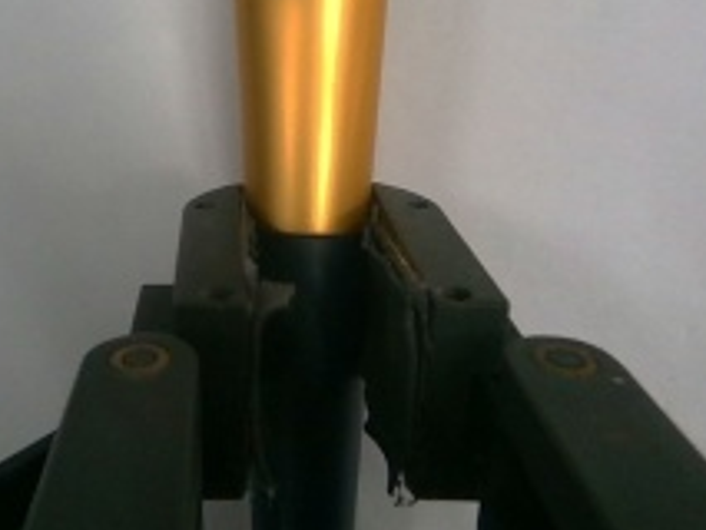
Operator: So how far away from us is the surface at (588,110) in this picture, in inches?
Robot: 4.7 in, roughly.
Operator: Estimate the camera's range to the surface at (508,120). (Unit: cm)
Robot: Maybe 11.9 cm.
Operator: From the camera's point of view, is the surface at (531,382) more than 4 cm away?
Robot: yes
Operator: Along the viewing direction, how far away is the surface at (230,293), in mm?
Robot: The depth is 77 mm.
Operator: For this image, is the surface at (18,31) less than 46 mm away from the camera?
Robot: no
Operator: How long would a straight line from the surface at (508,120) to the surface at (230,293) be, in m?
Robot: Just about 0.062 m.
